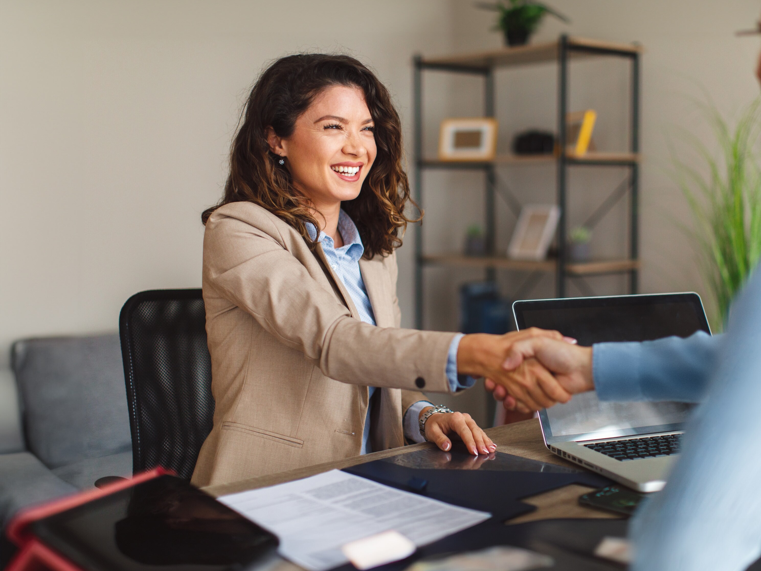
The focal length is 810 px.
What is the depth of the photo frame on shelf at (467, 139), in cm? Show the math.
Edge pixels: (439, 139), (496, 138)
Physical span ≈ 26.2 cm
Apparent span = √((496 - 439)² + (139 - 138)²) = 57 px
Depth = focal length × physical span / apparent span = 810 × 26.2 / 57 = 372.3 cm
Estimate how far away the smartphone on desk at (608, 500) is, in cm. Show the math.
Edge pixels: (581, 495), (636, 509)
Physical span ≈ 7.7 cm
Apparent span = √((636 - 581)² + (509 - 495)²) = 57 px
Depth = focal length × physical span / apparent span = 810 × 7.7 / 57 = 109.4 cm
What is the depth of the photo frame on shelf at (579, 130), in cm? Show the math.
Edge pixels: (581, 111), (581, 156)
Physical span ≈ 18.4 cm
Apparent span = 156 - 111 = 45 px
Depth = focal length × physical span / apparent span = 810 × 18.4 / 45 = 331.2 cm
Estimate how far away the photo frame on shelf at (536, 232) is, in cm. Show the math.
Edge pixels: (544, 204), (524, 259)
Physical span ≈ 25.9 cm
Apparent span = √((544 - 524)² + (259 - 204)²) = 59 px
Depth = focal length × physical span / apparent span = 810 × 25.9 / 59 = 355.6 cm
